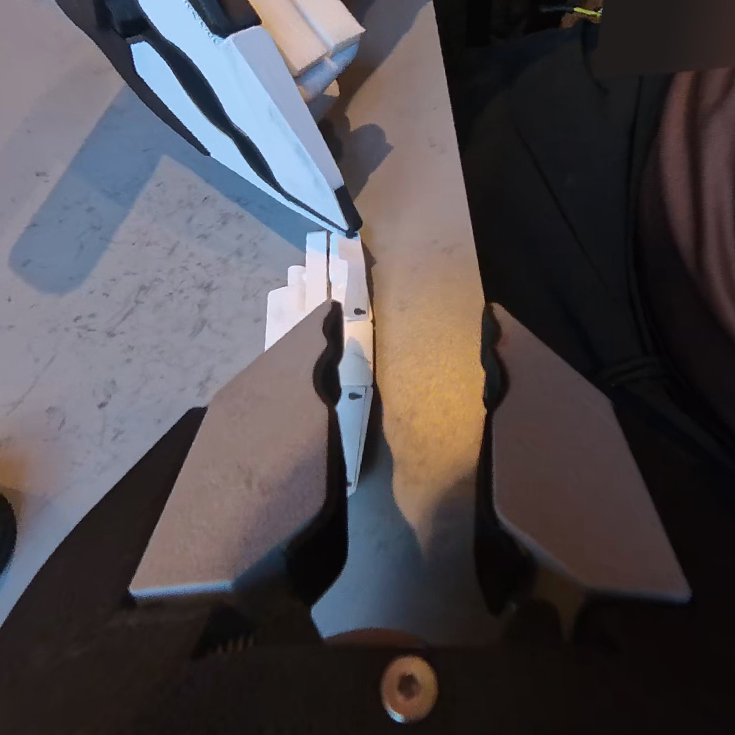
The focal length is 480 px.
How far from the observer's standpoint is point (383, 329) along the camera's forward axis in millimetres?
175

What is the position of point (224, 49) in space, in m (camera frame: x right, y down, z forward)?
(-0.040, -0.091, 0.139)

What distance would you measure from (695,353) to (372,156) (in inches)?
7.09

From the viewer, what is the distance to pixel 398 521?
0.153 meters

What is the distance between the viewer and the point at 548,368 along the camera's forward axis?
0.328 feet

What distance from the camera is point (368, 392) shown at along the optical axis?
163mm

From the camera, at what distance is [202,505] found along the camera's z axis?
0.077m

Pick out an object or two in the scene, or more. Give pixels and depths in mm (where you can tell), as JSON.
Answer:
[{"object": "grey table", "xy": [88, 307], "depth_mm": 206}, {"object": "long white lego assembly", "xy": [351, 341]}]

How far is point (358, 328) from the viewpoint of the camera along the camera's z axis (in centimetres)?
17.0

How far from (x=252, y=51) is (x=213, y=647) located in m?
0.147

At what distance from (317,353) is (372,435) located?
61 mm

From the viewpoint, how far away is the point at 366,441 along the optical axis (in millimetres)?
163

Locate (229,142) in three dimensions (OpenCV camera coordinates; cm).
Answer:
(-4.7, -7.9, 17.2)

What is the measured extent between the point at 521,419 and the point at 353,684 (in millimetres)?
53

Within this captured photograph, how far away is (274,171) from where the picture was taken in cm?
16.2
